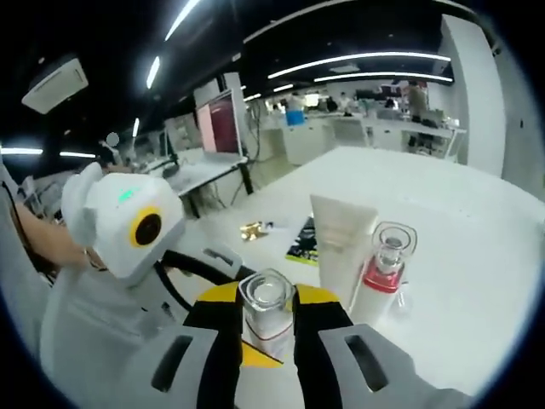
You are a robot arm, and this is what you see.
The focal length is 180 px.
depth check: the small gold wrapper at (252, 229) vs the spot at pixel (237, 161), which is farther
the spot at pixel (237, 161)
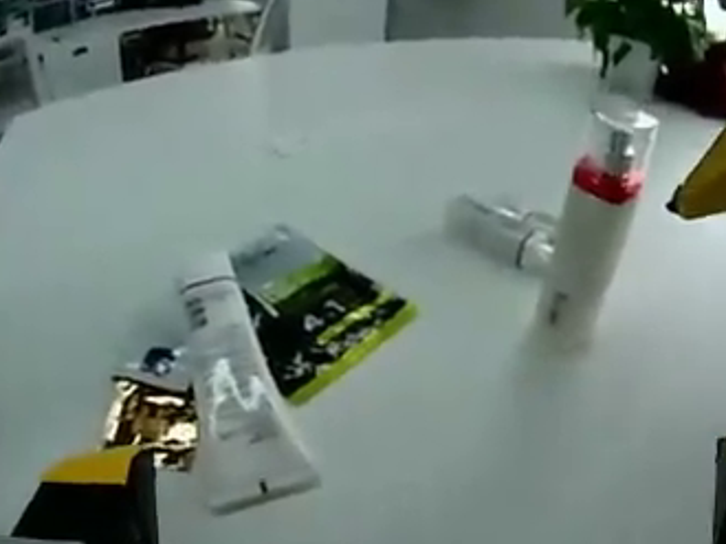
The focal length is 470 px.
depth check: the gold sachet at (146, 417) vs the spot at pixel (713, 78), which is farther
the spot at pixel (713, 78)
